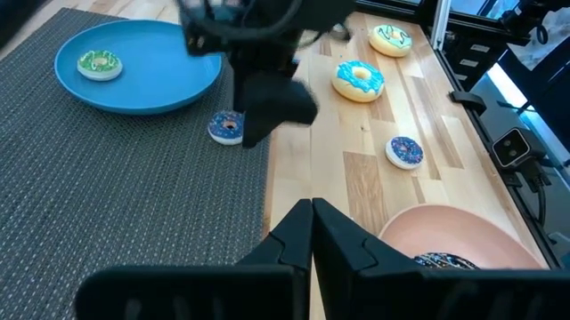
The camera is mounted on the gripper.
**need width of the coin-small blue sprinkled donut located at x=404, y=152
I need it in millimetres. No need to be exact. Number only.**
50

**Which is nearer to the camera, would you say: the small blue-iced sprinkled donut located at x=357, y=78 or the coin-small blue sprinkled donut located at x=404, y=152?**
coin-small blue sprinkled donut

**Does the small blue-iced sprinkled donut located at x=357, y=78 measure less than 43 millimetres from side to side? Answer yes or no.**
no

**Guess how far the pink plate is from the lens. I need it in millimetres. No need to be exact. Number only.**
323

